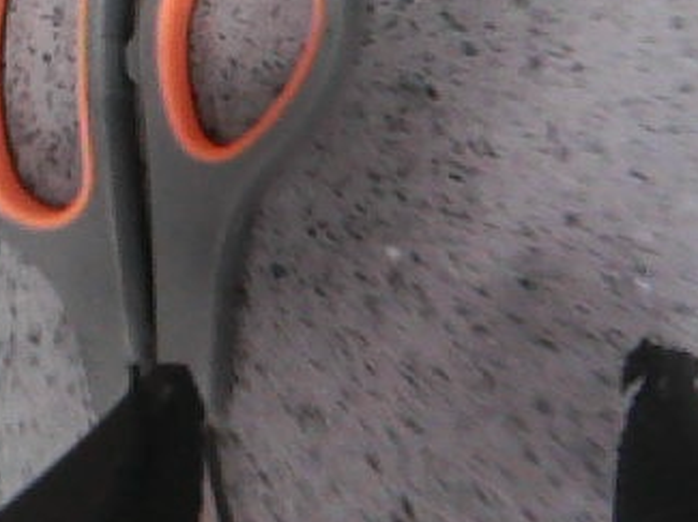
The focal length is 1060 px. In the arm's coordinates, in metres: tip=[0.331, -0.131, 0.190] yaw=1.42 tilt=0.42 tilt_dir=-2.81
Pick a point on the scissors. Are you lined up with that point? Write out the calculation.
Scissors: pixel (140, 256)
Going straight down, the gripper lands at: (486, 335)
Offset right in the image ≈ -0.063 m
Offset up in the image ≈ 0.012 m
Image right, in the arm's axes = (cos(yaw), sin(yaw)) = (cos(1.42), sin(1.42)) = (0.150, 0.989)
Image up, in the arm's axes = (-sin(yaw), cos(yaw)) = (-0.989, 0.150)
Move = offset right × image right + offset up × image up = -0.063 × (0.150, 0.989) + 0.012 × (-0.989, 0.150) = (-0.021, -0.061) m
Goal = tip + move = (0.331, -0.131) + (-0.021, -0.061) = (0.310, -0.192) m
Distance to move = √((-0.021)² + (-0.061)²) = 0.065 m
Lined up (within 0.02 m)? 0.065 ≥ 0.02, so no
